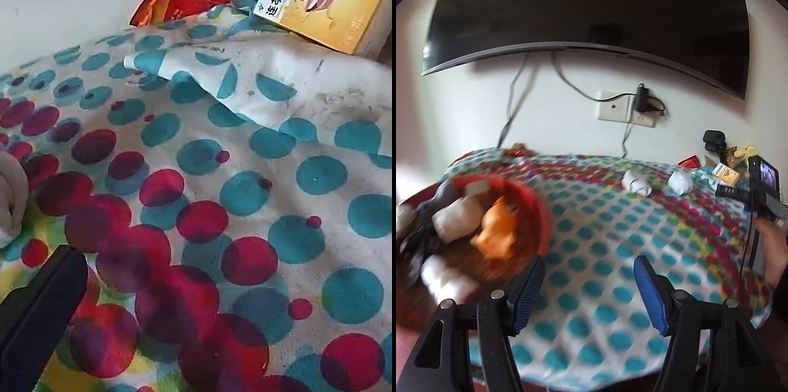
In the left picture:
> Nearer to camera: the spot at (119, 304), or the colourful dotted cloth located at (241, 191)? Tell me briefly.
Going with the spot at (119, 304).
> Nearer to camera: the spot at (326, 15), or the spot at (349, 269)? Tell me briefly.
Going with the spot at (349, 269).
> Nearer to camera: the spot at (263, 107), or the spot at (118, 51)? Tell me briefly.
Going with the spot at (263, 107).
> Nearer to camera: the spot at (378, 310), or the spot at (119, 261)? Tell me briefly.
Going with the spot at (378, 310).
